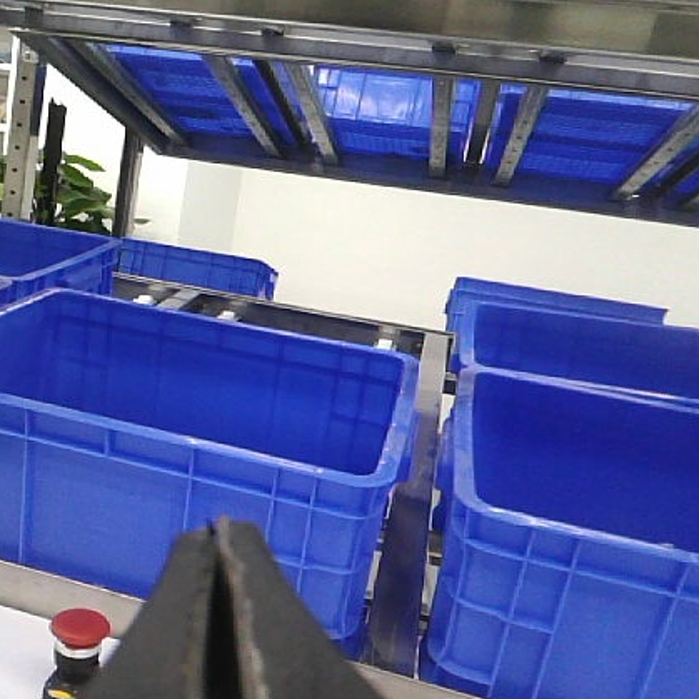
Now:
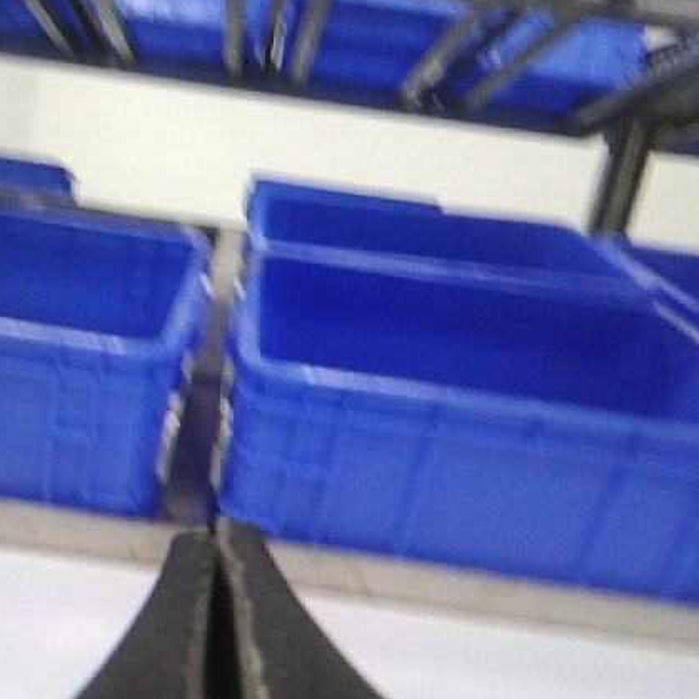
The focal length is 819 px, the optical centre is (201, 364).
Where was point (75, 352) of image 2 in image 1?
[292, 480]
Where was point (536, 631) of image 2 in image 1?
out of view
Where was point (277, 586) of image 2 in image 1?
on the gripper
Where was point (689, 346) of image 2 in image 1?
out of view
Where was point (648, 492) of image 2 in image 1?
out of view
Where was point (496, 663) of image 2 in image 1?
out of view
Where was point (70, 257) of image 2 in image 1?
[280, 371]
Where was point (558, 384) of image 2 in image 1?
out of view
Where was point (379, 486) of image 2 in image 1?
[609, 646]
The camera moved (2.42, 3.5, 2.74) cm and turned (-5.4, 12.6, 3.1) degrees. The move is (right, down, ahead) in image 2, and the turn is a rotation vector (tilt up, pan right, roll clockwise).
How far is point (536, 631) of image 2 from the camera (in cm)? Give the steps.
In image 1: out of view, so can't triangulate
Estimated depth ≈ 61.9 cm
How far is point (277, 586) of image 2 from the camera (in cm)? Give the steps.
In image 1: it moves with the camera, so can't triangulate
Estimated depth ≈ 9.4 cm
